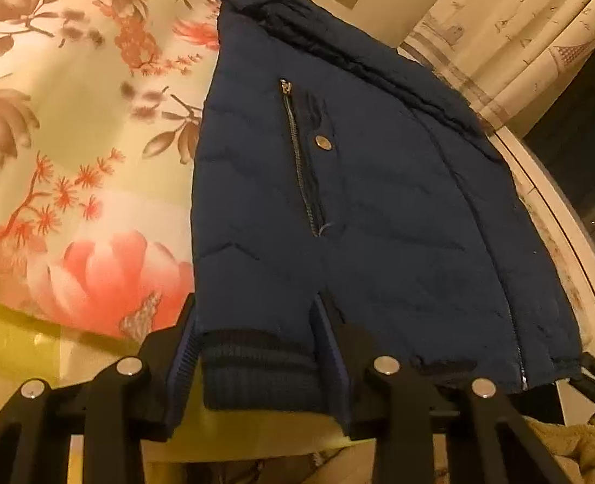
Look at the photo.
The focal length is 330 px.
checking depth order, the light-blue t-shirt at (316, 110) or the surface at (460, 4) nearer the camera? light-blue t-shirt not found
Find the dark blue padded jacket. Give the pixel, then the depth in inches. (368, 201), 8 in
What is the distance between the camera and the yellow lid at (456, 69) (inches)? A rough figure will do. not in the image
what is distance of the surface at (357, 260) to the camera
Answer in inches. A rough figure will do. 6 in
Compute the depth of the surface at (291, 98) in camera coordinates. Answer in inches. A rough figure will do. 9 in
